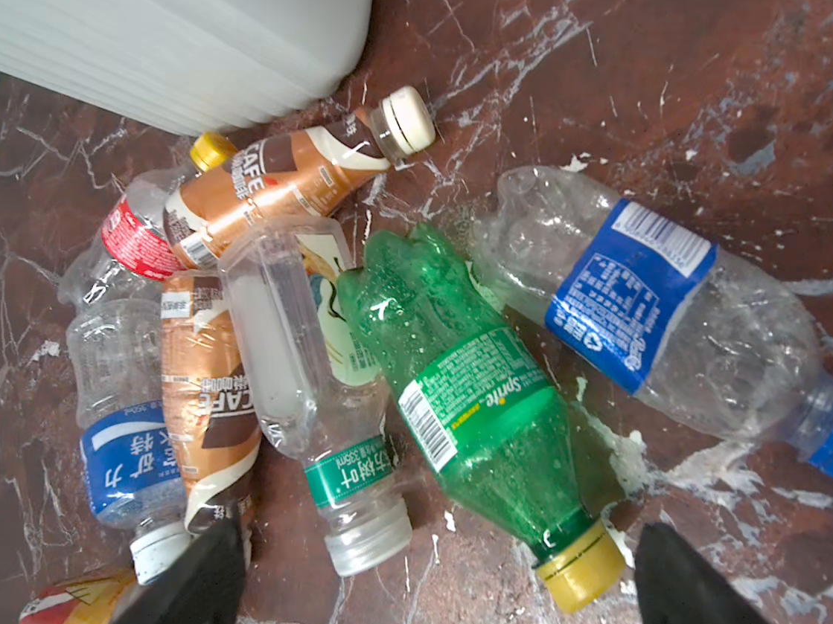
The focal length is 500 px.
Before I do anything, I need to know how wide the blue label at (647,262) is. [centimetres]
3.9 centimetres.
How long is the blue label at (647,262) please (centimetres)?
6.0 centimetres.
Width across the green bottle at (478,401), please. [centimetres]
5.6 centimetres.
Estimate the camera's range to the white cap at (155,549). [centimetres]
28.3 centimetres.
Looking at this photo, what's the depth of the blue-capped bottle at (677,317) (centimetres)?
18.7 centimetres.
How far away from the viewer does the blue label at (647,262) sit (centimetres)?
18.7 centimetres.
